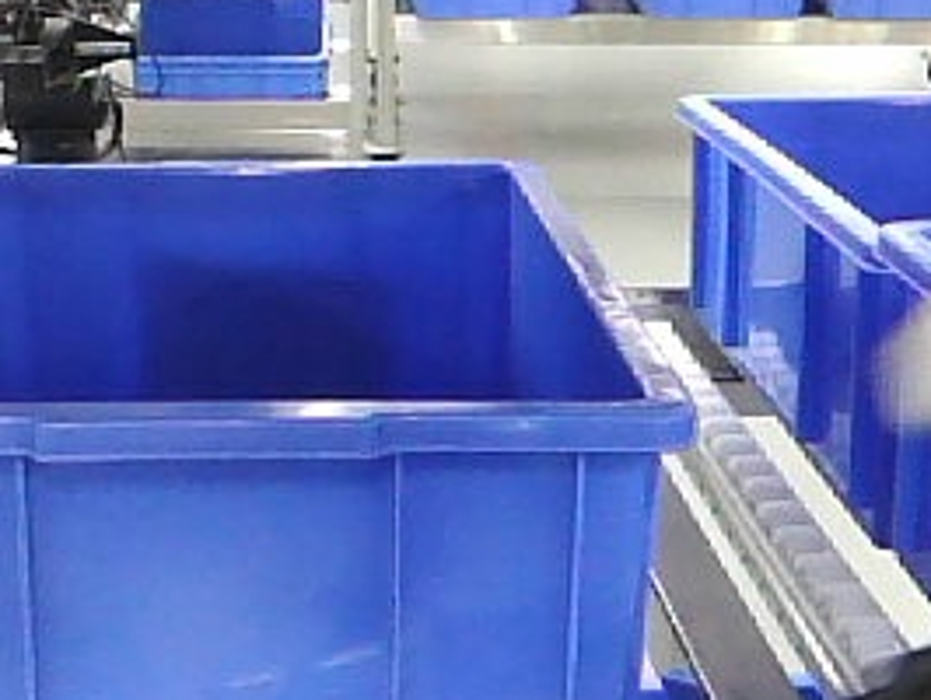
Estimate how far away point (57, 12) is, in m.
1.33
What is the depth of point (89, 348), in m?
1.07
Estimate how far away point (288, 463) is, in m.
0.62
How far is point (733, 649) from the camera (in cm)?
75.8
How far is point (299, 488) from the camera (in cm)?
63.3
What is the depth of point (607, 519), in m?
0.63
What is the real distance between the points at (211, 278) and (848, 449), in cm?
39.4
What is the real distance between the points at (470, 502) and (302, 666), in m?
0.09
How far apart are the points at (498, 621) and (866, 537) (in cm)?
34.7
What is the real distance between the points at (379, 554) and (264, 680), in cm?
6.7
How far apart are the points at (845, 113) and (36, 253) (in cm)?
61.7
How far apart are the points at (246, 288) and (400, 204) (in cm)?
10.8
